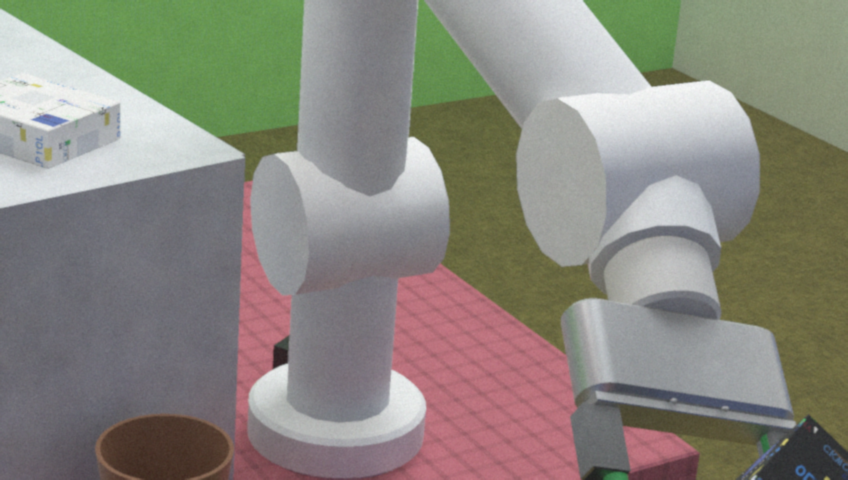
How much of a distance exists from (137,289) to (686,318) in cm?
38.2

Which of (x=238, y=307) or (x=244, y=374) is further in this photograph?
(x=244, y=374)

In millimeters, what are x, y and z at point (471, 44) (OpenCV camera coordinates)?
(30, -124, 1197)

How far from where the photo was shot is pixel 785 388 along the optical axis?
3.600 feet

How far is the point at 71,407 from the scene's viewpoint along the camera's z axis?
1259 millimetres

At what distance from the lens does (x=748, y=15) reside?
4.700 meters

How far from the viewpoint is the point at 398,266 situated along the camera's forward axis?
1365 mm

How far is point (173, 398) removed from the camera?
1.312m

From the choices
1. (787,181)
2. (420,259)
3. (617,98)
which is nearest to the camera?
(617,98)

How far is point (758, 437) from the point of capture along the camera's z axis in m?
1.089

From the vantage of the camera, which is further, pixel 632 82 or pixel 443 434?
pixel 443 434

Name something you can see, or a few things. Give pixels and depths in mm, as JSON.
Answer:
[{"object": "box", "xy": [53, 121], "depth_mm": 1234}]

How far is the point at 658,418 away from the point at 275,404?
44.3 cm

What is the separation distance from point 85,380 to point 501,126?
3266 millimetres

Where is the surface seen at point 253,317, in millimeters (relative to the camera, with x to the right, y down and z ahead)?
(-148, 67, 1636)

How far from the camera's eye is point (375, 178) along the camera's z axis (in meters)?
1.333

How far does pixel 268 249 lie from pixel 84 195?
20.9 cm

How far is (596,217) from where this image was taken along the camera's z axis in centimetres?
111.6
